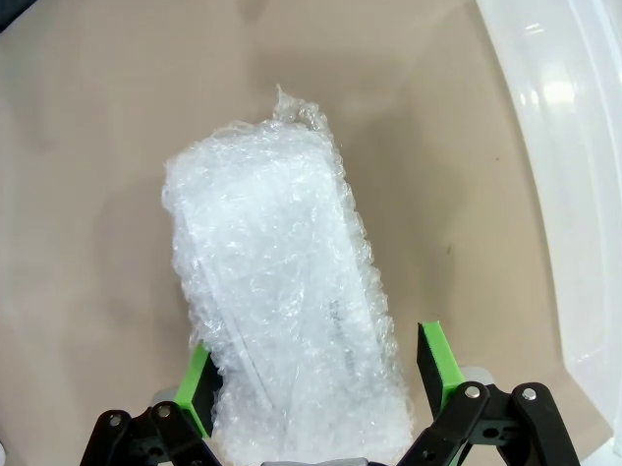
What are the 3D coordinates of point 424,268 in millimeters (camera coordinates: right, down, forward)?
(63, 20, 191)

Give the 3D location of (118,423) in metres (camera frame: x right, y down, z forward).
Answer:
(-0.057, 0.055, 0.083)

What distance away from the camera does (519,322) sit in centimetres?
20.3

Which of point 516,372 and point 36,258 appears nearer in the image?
point 36,258

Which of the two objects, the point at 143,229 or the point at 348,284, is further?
the point at 143,229

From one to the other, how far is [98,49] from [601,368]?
0.435 m

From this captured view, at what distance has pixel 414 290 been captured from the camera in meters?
0.193

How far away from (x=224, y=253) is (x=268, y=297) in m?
0.018

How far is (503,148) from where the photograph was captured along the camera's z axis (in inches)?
7.02

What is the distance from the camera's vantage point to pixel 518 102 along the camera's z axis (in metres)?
0.171

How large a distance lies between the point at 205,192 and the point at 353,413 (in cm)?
8.5

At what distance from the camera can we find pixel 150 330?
0.189 m

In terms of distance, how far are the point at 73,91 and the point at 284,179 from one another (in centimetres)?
15.5

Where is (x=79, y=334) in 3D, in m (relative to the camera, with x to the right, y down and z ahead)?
(-0.148, 0.064, 0.188)

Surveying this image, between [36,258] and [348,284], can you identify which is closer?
[348,284]

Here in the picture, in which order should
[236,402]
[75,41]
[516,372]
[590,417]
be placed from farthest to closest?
[590,417]
[516,372]
[75,41]
[236,402]

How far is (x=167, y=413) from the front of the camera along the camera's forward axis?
0.296 feet

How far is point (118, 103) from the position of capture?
0.530 feet

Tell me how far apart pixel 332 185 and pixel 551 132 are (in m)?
0.167

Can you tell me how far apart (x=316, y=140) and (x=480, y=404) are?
0.089m

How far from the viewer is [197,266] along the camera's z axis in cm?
9.9

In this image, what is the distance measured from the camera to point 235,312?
0.101 metres

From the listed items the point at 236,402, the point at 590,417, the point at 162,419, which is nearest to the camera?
the point at 162,419
